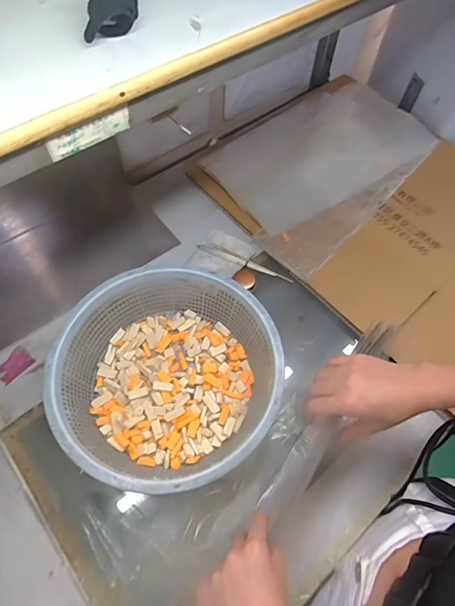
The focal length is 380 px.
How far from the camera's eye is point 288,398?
1.709ft

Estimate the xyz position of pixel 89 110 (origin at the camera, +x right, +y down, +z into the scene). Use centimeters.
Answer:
(-8.9, -12.4, 24.7)

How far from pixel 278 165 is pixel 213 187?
0.122 metres

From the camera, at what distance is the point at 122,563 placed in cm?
41.9

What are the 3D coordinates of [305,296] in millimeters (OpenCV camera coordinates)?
(118, -11, 572)

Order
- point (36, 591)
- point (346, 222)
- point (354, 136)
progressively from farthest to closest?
point (354, 136), point (346, 222), point (36, 591)

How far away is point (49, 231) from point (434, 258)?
60.4cm

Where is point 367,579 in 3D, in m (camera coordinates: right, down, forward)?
(0.128, 0.252, 0.347)

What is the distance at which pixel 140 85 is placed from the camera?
0.257 metres

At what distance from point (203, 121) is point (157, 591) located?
2.306ft

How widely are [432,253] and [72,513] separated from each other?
61.0cm

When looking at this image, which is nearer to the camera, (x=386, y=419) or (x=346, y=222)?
(x=386, y=419)

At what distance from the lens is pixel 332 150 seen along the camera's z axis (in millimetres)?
675

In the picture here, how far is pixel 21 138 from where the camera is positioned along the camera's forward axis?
0.230 metres

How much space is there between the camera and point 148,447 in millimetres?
459

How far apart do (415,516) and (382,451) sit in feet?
0.392

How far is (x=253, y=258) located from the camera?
0.596m

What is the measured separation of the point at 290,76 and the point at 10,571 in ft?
2.743

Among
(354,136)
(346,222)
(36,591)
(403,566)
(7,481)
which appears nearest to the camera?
(403,566)

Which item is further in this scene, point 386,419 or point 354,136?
point 354,136

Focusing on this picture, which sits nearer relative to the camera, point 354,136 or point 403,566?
point 403,566

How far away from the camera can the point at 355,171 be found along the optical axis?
0.671m

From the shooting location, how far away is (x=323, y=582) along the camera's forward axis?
42.3cm
